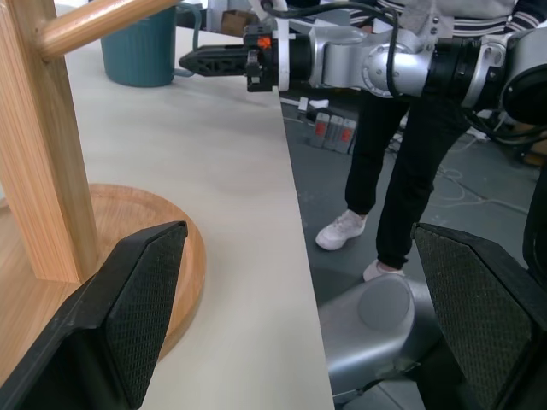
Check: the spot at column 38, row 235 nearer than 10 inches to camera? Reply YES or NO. YES
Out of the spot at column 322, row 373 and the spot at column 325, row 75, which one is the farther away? The spot at column 325, row 75
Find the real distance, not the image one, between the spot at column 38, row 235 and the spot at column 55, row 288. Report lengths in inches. ~1.2 inches
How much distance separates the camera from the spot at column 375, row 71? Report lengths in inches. ~13.0 inches
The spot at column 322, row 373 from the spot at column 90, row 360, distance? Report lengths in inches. ~5.0 inches
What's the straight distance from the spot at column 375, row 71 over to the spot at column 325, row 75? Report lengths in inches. ~2.0 inches
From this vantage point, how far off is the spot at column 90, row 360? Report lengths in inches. ~2.3 inches
